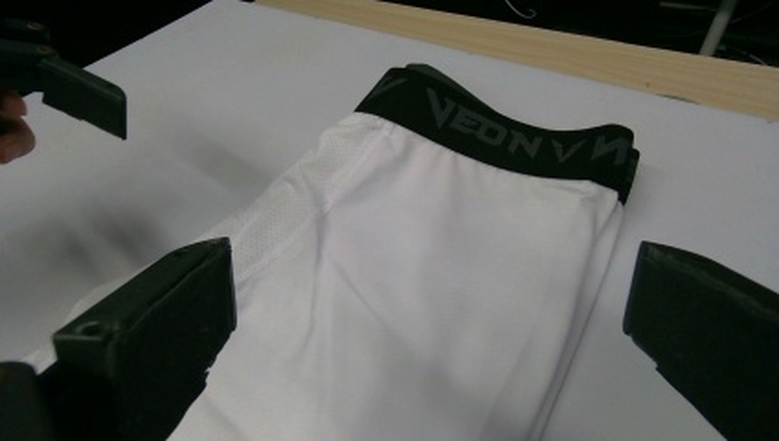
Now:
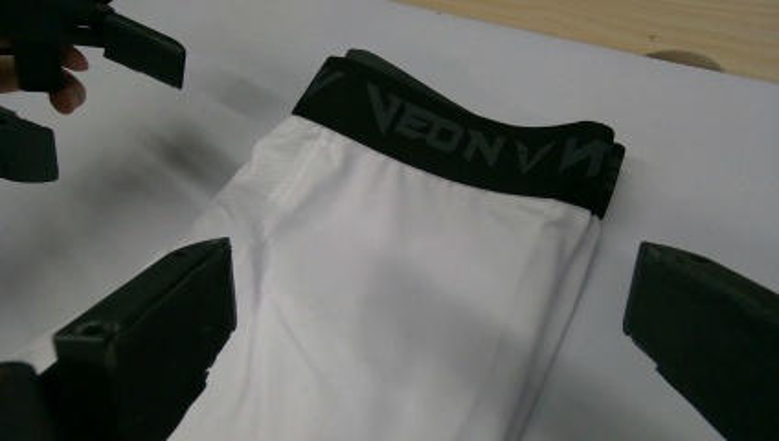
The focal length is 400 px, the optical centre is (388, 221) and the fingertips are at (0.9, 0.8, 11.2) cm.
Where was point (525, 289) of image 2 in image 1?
[565, 252]
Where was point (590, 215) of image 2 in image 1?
[617, 198]
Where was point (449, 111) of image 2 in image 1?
[494, 115]
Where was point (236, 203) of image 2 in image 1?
[303, 179]
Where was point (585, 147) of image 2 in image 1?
[612, 142]
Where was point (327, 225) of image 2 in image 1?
[388, 198]
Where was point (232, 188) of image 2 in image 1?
[300, 166]
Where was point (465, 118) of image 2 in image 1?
[508, 122]
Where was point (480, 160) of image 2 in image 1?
[522, 153]
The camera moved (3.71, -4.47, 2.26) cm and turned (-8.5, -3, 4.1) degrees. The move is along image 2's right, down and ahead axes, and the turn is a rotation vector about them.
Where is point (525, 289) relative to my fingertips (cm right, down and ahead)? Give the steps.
Match in image 1: (565, 252)
Lens distortion: small
With the camera's turn undone = (565, 252) rotated by (8.5, 3, -4.1) degrees = (591, 179)
Parallax in y = 179 - 289 = -110 px
Pixels from centre = 179 - 221 = -42 px
Depth = (focal length * move down - pixels from centre * move ahead) / parallax = (400 * (-4.47) - (-42) * 2.26) / (-110) = (-1788 - (-94.92)) / (-110) = -1693.08 / (-110) = 15.4 cm
Right of the camera = (x - centre x) * depth / focal length = (525 - 388) * 15.4 / 400 = 5.3 cm
Down from the camera = (y - centre y) * depth / focal length = (289 - 221) * 15.4 / 400 = 2.6 cm
From the fingertips = (right, down, depth) - fingertips = (5.3, 2.6, 15.4) - (0.9, 0.8, 11.2) = (4.4, 1.8, 4.2) cm
Between the fingers? no
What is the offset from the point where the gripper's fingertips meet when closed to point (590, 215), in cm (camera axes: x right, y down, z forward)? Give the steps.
Match in image 1: (617, 198)
Lens distortion: small
With the camera's turn undone = (617, 198) rotated by (8.5, 3, -4.1) degrees = (647, 118)
Parallax in y = 118 - 215 = -97 px
Pixels from centre = 118 - 221 = -103 px
Depth = (focal length * move down - pixels from centre * move ahead) / parallax = (400 * (-4.47) - (-103) * 2.26) / (-97) = (-1788 - (-232.78)) / (-97) = -1555.22 / (-97) = 16.0 cm
Right of the camera = (x - centre x) * depth / focal length = (590 - 388) * 16.0 / 400 = 8.1 cm
Down from the camera = (y - centre y) * depth / focal length = (215 - 221) * 16.0 / 400 = -0.2 cm
From the fingertips = (right, down, depth) - fingertips = (8.1, -0.2, 16.0) - (0.9, 0.8, 11.2) = (7.2, -1.0, 4.8) cm
Between the fingers? no
